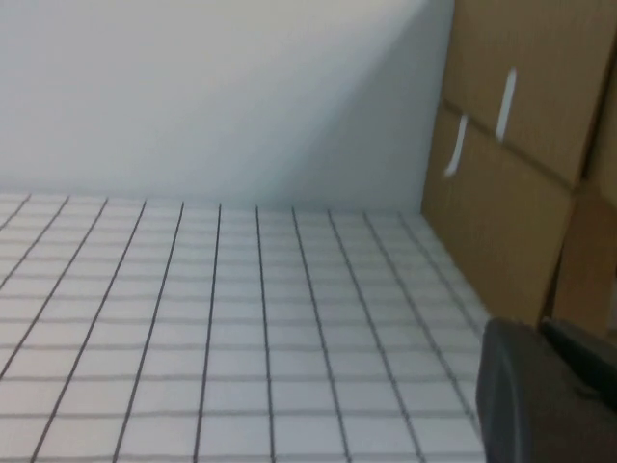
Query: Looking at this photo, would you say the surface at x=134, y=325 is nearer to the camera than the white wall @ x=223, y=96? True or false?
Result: True.
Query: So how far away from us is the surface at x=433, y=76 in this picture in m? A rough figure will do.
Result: 0.73 m.
